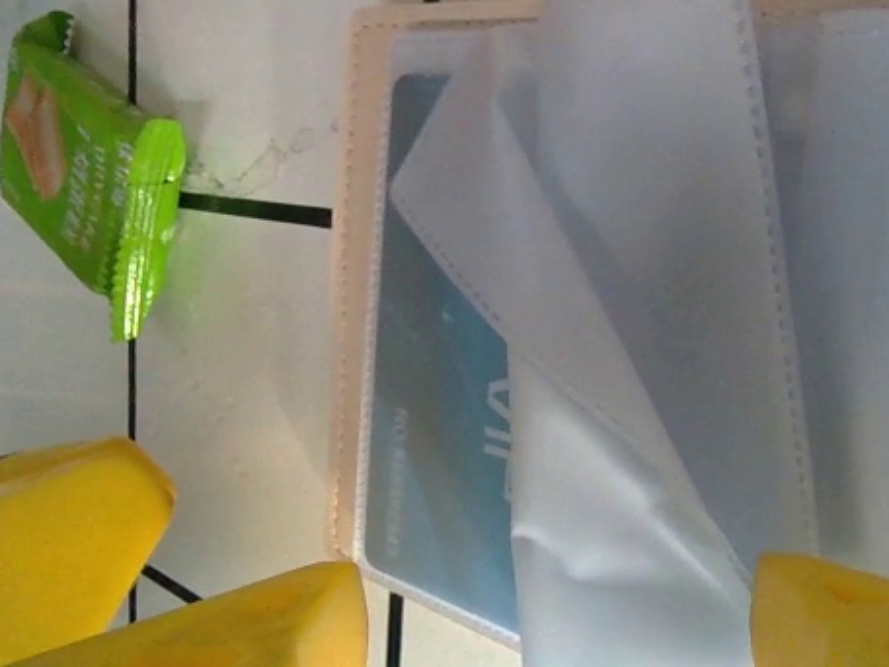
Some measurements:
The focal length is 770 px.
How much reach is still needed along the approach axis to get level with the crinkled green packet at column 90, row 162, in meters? About 0.104 m along the axis.
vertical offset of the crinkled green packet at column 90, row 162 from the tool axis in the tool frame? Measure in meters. It's 0.026 m up.
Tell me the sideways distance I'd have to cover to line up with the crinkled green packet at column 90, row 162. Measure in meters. 0.105 m left, roughly.
